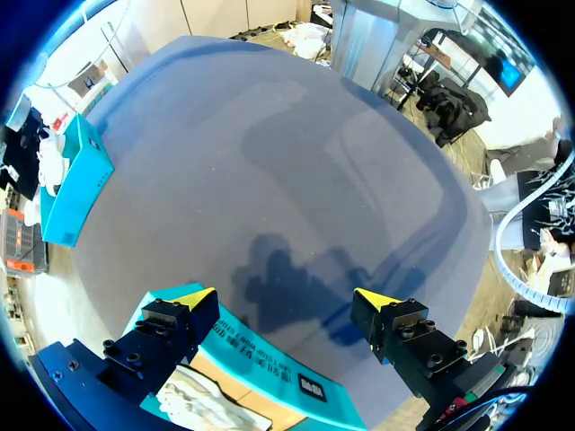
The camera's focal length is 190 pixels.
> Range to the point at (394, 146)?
about 37.6 cm
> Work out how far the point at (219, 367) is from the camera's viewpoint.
about 15.1 cm
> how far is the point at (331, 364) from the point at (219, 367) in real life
about 23.0 cm
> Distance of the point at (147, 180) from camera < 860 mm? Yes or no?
yes
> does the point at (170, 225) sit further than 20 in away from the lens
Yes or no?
no
